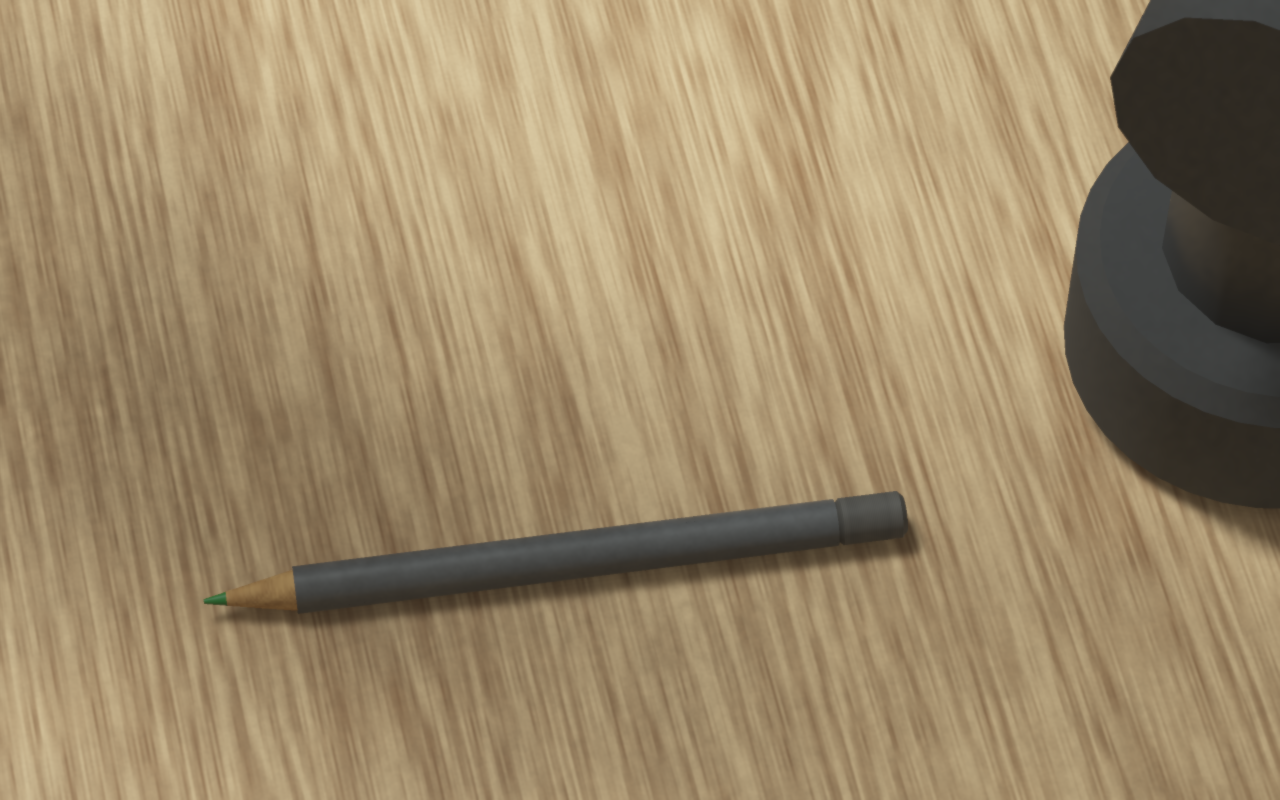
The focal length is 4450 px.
the pen at (576,554) → point (1216,392) length: 11.9 centimeters
the pen at (576,554) z-depth: 80.6 centimeters
point (900,527) z distance from camera: 81.2 centimeters
lens-to-point (1118,145) distance: 86.7 centimeters
